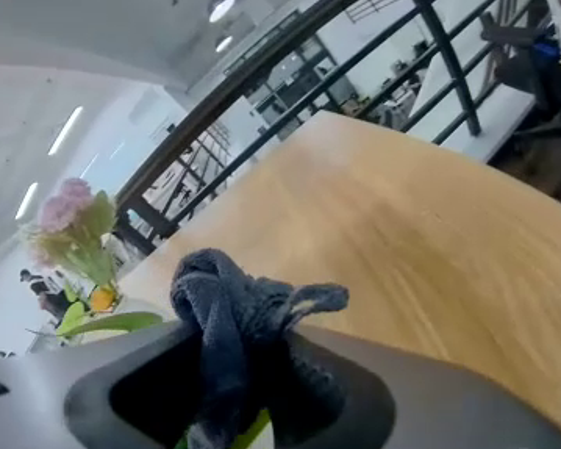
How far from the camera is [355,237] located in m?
0.28

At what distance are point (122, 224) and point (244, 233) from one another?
26.89 inches

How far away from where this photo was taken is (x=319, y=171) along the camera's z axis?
444 millimetres

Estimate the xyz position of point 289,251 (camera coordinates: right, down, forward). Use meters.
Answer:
(0.014, 0.038, 0.342)

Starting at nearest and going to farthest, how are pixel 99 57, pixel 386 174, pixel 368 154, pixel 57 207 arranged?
pixel 57 207 < pixel 386 174 < pixel 368 154 < pixel 99 57

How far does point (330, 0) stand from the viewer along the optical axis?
1.919 feet

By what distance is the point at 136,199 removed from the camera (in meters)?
0.78

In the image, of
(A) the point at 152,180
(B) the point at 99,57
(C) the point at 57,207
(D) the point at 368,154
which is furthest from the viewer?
(B) the point at 99,57

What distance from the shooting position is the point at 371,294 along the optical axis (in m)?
0.22

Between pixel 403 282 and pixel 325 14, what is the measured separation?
823 mm

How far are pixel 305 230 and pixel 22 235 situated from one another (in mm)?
395

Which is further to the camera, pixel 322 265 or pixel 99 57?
pixel 99 57

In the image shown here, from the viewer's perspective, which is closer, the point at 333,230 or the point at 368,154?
the point at 333,230

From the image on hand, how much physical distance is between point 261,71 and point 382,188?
0.59 m

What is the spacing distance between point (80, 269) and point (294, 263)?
282mm

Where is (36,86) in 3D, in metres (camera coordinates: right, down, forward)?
(-3.673, -2.084, 2.075)

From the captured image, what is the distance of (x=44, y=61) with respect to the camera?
874mm

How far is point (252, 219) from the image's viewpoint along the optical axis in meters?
0.48

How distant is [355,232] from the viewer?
288mm

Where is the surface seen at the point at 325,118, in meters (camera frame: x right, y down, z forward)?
(0.130, -0.285, 0.609)

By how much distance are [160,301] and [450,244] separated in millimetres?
547

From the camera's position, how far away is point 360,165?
0.37 m

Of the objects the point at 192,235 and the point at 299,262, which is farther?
the point at 192,235
